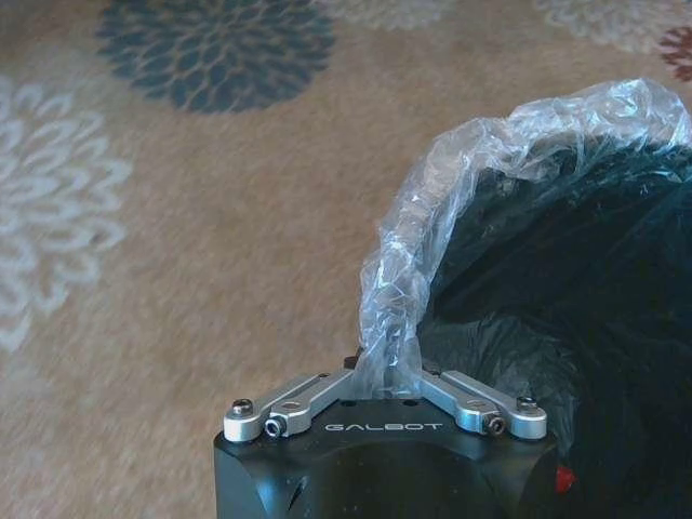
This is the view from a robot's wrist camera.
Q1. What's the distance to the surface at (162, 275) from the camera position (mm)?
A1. 510 mm

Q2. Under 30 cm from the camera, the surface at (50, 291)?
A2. no

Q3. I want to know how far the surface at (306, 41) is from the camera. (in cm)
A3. 71.6 cm

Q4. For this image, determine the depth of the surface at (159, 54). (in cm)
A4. 66.1 cm

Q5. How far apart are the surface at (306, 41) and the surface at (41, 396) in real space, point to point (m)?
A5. 0.635 m

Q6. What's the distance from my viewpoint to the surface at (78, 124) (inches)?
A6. 23.1 in

